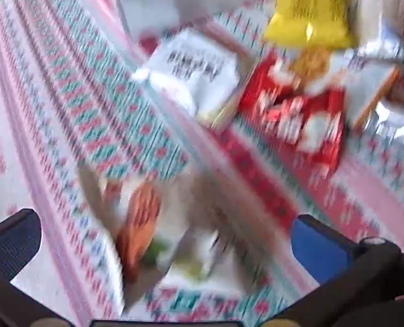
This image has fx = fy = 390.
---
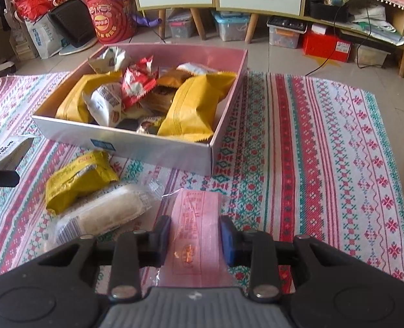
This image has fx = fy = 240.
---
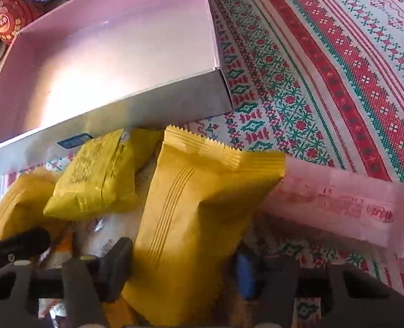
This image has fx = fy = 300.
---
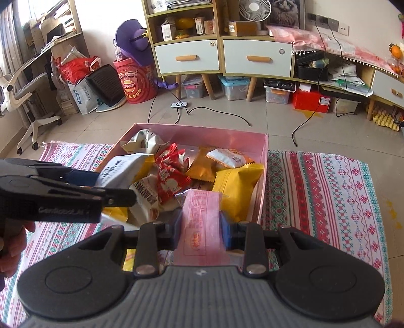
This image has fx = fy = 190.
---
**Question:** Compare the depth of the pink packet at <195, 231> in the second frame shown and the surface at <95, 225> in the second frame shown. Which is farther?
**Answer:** the surface at <95, 225> in the second frame shown

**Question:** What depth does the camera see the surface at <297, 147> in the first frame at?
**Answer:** 228 mm

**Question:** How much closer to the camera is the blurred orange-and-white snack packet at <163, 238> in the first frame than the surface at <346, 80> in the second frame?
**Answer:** 720 mm

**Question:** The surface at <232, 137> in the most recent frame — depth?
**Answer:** 303 mm

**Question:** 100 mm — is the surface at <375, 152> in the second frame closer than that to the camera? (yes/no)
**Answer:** no

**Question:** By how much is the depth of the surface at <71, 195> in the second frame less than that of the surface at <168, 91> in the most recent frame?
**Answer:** 1045 mm

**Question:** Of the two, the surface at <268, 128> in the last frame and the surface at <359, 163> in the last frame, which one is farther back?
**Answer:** the surface at <268, 128> in the last frame

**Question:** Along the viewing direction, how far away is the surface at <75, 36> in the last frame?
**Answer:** 993 mm

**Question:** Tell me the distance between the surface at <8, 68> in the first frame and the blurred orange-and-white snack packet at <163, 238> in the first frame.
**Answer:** 230 mm

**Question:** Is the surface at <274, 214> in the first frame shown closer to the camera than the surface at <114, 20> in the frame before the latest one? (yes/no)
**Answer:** yes

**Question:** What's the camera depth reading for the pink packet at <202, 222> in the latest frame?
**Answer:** 129 mm

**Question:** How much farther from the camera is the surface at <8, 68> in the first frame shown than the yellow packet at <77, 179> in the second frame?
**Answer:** 88 mm

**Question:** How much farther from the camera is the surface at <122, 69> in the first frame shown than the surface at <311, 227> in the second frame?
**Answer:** 78 mm

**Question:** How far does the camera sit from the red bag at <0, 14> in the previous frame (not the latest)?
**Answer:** 935 mm

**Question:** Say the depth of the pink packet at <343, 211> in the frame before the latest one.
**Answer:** 138 mm

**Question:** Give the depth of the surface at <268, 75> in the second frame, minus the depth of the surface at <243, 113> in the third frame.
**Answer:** 134 mm

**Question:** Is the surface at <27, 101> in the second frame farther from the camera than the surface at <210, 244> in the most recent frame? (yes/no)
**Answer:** yes

